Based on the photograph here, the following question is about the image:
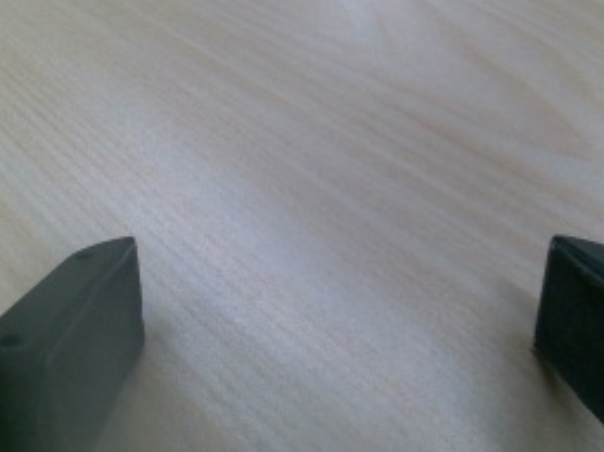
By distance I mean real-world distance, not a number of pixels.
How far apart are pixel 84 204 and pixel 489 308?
9.3 centimetres

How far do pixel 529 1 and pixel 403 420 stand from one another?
5.07 inches

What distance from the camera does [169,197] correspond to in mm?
120

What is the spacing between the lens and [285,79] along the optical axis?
0.456ft

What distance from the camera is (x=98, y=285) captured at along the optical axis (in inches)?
2.90

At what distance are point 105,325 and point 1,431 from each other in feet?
0.063

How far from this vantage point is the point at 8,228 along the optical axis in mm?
116

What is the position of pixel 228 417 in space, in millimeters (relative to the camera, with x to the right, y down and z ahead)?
(-14, 36, 95)

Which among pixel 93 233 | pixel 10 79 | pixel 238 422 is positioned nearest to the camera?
pixel 238 422

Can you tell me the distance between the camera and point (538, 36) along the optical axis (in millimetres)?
147

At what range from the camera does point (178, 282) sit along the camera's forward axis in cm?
10.9

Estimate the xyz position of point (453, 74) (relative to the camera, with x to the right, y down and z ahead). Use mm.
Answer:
(41, -41, 140)

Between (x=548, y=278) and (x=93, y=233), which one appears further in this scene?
(x=93, y=233)

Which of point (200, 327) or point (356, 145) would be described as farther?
point (356, 145)

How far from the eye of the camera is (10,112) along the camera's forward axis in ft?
0.438

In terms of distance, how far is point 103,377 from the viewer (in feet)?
0.244

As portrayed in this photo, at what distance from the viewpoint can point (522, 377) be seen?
0.100 meters

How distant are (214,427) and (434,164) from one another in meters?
0.077

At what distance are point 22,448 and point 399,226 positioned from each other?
0.083 meters

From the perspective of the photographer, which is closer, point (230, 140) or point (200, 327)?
point (200, 327)

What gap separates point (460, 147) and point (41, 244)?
0.101 m

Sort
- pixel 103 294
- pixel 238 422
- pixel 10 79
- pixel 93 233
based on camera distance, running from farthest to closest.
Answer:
pixel 10 79
pixel 93 233
pixel 238 422
pixel 103 294

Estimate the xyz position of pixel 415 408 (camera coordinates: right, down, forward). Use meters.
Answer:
(0.021, 0.034, 0.097)
